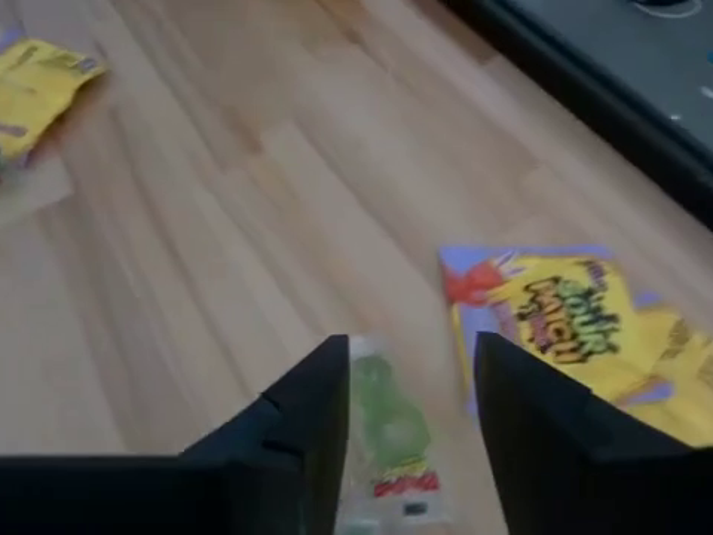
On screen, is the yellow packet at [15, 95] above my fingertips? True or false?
True.
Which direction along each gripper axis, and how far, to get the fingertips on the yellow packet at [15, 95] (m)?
0.202 meters to the left, then 0.053 meters up, then 0.190 meters forward.
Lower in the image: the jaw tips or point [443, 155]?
The jaw tips.
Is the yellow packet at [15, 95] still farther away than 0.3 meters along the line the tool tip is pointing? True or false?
False.
